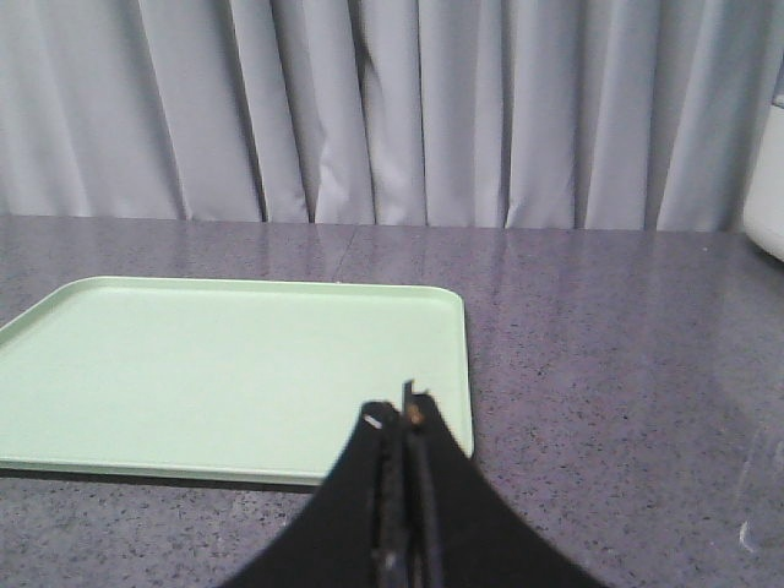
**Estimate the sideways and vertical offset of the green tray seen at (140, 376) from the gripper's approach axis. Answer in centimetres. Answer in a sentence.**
The in-plane displacement from the gripper axis to the green tray seen at (140, 376) amounts to 18.6cm left and 15.1cm down.

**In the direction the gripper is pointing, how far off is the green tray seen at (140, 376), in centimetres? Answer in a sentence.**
The gripper's remaining advance to be level with the green tray seen at (140, 376) is 29.1cm.

